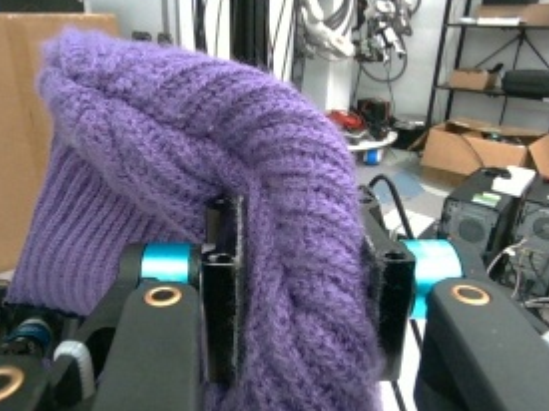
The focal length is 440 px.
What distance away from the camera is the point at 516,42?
9.307 ft

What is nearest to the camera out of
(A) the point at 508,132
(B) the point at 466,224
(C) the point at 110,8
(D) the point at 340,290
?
(D) the point at 340,290

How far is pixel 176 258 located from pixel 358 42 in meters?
2.879

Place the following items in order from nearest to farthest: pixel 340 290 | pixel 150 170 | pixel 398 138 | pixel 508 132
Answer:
pixel 340 290 → pixel 150 170 → pixel 508 132 → pixel 398 138

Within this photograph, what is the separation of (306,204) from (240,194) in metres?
0.017

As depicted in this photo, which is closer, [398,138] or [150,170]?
[150,170]

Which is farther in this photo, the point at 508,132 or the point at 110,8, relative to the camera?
the point at 508,132

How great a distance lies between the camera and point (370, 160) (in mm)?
2865

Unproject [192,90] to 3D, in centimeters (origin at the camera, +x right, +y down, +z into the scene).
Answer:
(-2.0, -2.8, 10.4)

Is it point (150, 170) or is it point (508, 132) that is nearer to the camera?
point (150, 170)

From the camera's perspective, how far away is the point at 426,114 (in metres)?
3.185

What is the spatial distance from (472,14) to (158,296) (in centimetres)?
335.8

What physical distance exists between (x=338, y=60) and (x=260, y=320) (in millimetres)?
2825

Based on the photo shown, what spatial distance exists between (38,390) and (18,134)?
1.662 m

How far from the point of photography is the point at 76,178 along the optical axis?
0.158 metres

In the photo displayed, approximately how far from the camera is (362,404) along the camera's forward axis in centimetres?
7.6

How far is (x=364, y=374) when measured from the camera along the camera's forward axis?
0.253 ft

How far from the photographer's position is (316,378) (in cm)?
7.6

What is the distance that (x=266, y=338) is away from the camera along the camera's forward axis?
0.079 m

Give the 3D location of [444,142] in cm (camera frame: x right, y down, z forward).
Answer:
(93.4, -34.8, 247.4)

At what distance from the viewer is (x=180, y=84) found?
0.346 ft

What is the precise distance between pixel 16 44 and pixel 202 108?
62.94 inches

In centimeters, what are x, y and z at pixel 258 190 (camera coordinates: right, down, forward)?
(-0.4, -0.3, 9.4)
